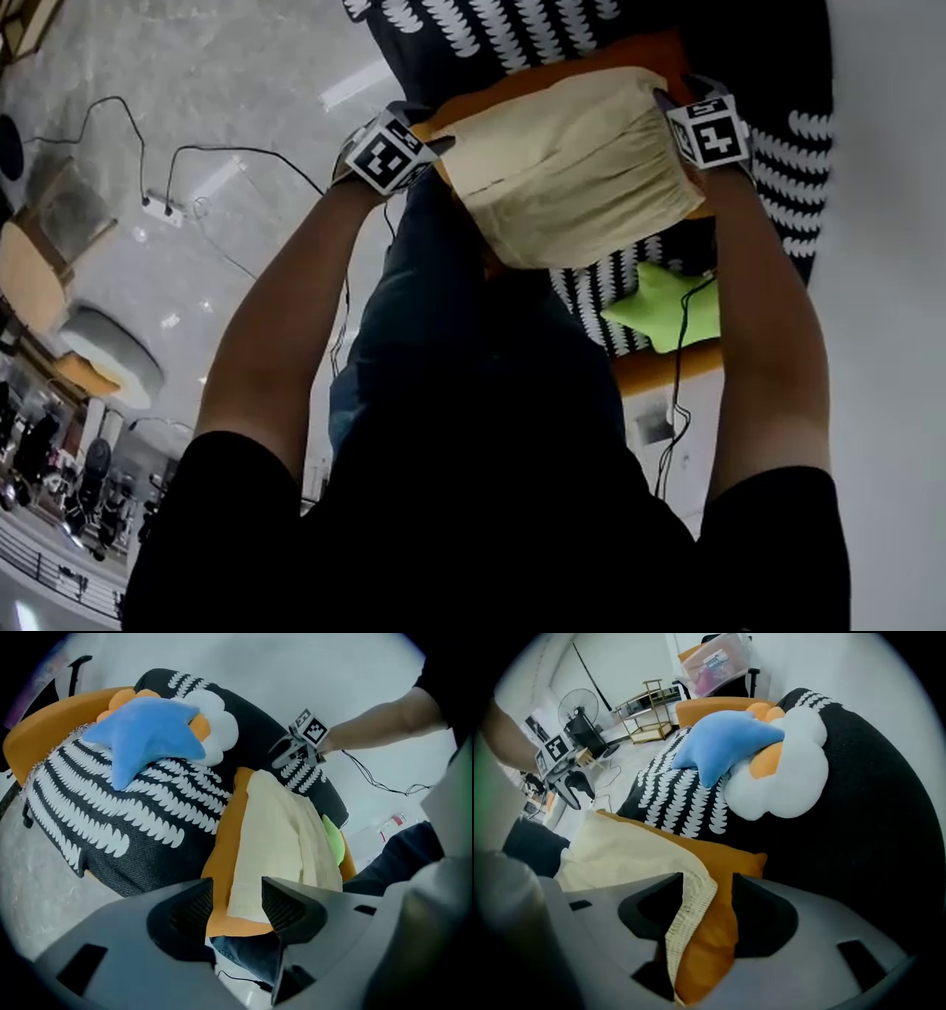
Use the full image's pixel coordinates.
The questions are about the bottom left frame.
How far is the spot at x=207, y=858 from where the picture was taken?
1: 0.422 m 2: 0.224 m 3: 1.495 m 4: 0.794 m
2
what depth is the spot at x=331, y=762 at
1: 0.951 m 2: 0.455 m 3: 0.218 m 4: 1.987 m
2
I want to know how far the spot at x=207, y=858 is from the spot at x=156, y=803.
1: 0.072 m 2: 0.331 m 3: 0.034 m 4: 0.155 m
4
What's the distance from my viewpoint to the spot at x=156, y=803?
1: 0.195 m 2: 0.286 m
1
Pick the farther one: the spot at x=287, y=775 or the spot at x=190, y=887.
1: the spot at x=287, y=775 2: the spot at x=190, y=887
1
Length of the straight line joining the spot at x=226, y=732 and the spot at x=287, y=775?
1: 0.744 m 2: 0.339 m
2
The spot at x=226, y=732 is how far from the camera?
1: 0.354 m 2: 0.178 m
1
dist the spot at x=194, y=901 to the spot at x=190, y=887?
0.010 m.
